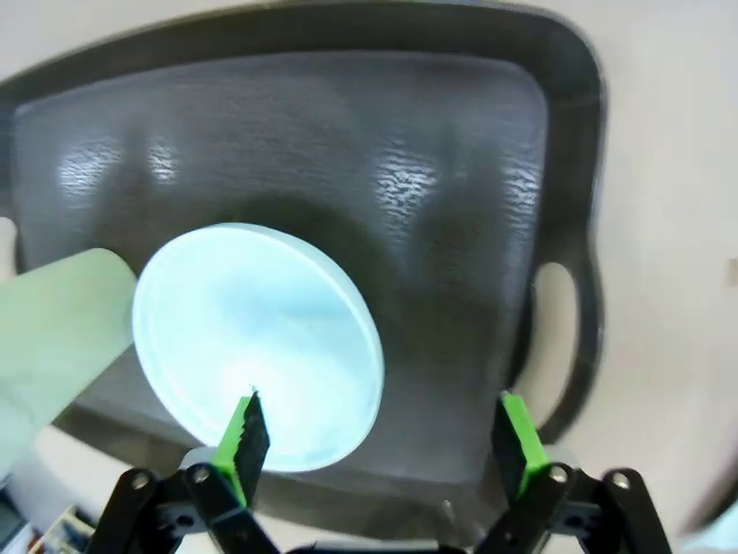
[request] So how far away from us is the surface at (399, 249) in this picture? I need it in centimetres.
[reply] 19.1cm.
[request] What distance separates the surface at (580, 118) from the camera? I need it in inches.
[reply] 5.6in.
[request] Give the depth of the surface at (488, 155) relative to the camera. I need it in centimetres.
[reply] 16.9cm.
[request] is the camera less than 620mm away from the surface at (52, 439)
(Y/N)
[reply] Y.
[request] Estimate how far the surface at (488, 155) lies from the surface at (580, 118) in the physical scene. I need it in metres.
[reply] 0.044m.
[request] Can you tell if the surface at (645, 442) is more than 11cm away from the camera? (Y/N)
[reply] Y.
